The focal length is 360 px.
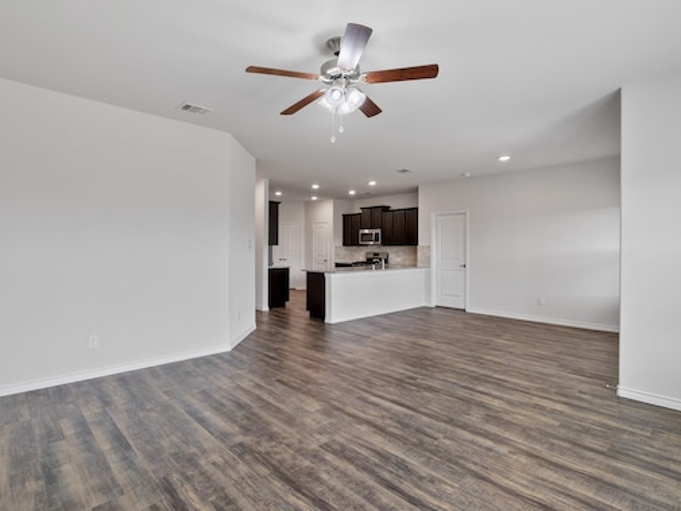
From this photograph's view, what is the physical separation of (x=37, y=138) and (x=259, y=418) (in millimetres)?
3200

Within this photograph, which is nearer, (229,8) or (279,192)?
(229,8)

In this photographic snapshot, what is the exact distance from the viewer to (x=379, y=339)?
5.27 metres

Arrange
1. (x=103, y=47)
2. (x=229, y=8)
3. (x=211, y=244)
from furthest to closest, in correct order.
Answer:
(x=211, y=244) > (x=103, y=47) > (x=229, y=8)

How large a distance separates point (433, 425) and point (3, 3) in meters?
3.89

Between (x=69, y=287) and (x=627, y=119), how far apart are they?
530 centimetres

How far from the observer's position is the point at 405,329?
232 inches

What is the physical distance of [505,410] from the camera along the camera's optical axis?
294 centimetres

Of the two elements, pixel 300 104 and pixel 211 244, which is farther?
pixel 211 244

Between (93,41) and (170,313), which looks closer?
(93,41)

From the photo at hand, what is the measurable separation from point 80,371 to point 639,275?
5.16 metres

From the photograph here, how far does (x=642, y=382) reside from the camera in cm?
310

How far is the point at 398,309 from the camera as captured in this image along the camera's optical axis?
7581mm

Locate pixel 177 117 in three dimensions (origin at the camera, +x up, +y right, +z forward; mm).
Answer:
(1512, -1797, 3987)

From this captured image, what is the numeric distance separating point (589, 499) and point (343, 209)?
9.18 m

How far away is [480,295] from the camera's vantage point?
732 cm

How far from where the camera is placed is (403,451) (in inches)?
92.1

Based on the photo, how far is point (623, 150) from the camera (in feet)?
10.4

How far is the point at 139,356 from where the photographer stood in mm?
3880

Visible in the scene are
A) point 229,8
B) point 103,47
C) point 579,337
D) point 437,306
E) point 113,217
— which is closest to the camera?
point 229,8

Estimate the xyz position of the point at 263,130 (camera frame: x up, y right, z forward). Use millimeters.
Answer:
(1504, -924, 4355)

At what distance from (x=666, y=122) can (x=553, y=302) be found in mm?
3989

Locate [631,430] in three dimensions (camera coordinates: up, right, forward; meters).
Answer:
(-1.26, 2.09, 2.62)
